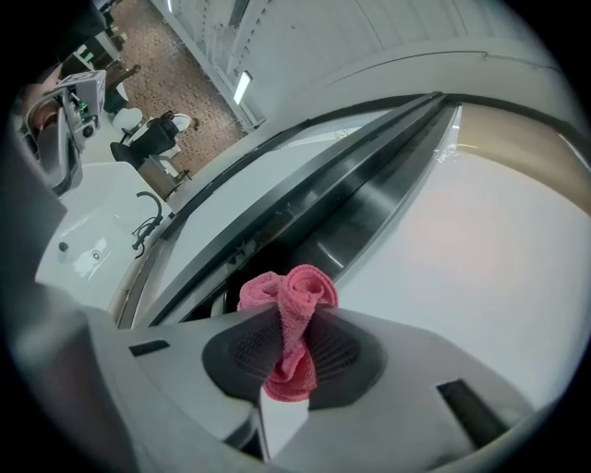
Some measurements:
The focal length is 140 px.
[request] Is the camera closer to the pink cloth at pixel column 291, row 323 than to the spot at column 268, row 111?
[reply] Yes.
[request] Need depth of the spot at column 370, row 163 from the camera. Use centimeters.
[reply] 20.6 centimeters.
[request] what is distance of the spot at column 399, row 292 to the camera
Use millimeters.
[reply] 117 millimeters.
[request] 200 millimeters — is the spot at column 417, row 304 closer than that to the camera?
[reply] Yes.
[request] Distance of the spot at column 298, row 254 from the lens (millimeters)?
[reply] 184 millimeters.
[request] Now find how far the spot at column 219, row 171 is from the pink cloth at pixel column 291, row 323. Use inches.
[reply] 102.0 inches.
